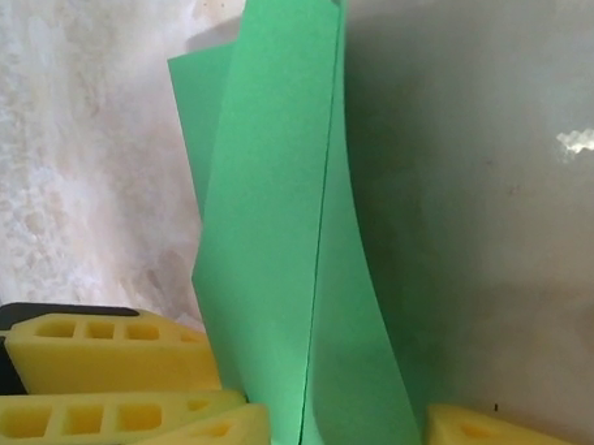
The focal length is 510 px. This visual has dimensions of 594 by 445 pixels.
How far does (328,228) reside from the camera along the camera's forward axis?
0.091 metres

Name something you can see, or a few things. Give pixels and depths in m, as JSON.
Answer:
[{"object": "paper plane", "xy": [279, 242], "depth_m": 0.102}]

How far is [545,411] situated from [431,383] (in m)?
0.023

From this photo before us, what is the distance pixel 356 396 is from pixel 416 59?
0.202 ft

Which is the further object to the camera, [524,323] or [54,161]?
[54,161]

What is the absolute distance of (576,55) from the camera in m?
0.064

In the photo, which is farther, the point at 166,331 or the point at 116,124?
the point at 116,124

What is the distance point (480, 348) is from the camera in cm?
8.6

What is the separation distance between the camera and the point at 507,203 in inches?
3.00

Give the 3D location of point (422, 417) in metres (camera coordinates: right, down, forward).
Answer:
(0.026, 0.040, 0.101)

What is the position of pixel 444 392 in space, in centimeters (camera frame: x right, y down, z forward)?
(2.8, 3.3, 9.5)

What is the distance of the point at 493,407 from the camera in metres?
0.087

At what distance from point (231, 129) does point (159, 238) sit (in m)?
0.094

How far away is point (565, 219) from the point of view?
0.069 metres

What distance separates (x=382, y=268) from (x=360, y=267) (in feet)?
0.042

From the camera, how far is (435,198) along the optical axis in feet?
0.284

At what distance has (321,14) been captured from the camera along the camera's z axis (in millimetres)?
86

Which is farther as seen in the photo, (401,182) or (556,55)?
(401,182)
